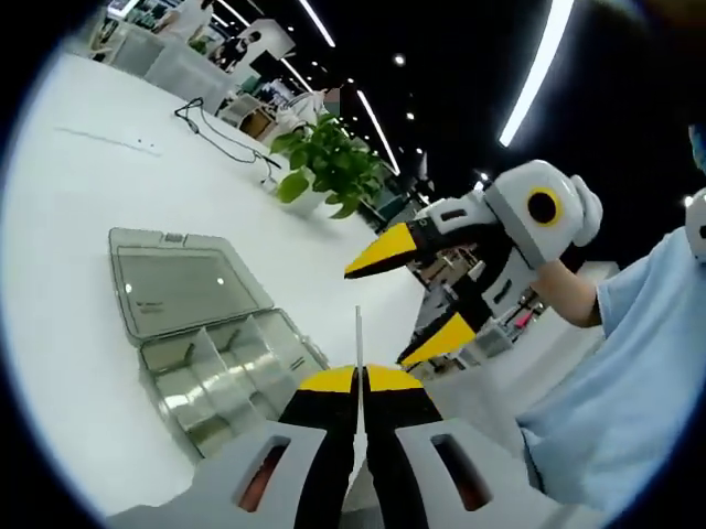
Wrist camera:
Operator: hey which is further back, the spot at pixel (x=334, y=176) or the spot at pixel (x=539, y=254)
Robot: the spot at pixel (x=334, y=176)
Operator: How much farther than the spot at pixel (x=466, y=436) is the spot at pixel (x=505, y=363) from the camera?
Robot: 71 inches
Operator: What's the camera's distance to the box at pixel (x=181, y=285)?
Robot: 6 inches
